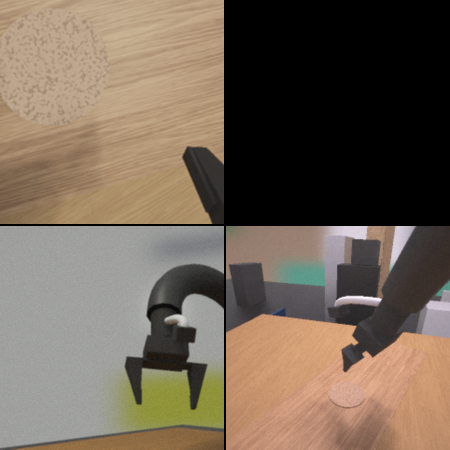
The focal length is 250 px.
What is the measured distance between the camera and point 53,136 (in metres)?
0.219

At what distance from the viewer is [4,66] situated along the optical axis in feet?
0.615

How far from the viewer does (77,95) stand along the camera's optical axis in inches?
8.36

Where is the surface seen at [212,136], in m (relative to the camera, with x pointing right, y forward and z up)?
(0.096, 0.269, -0.024)

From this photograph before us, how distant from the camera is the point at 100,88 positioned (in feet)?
0.712

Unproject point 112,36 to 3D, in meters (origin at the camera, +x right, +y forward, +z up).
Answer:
(0.000, 0.212, 0.063)

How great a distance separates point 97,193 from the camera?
0.818 feet

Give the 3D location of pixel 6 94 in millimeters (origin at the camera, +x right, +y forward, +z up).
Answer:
(-86, 193, 15)

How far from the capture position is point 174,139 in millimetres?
257

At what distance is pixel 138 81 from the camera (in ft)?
0.754

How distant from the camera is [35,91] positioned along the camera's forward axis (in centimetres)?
20.0

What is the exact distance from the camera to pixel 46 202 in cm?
23.3
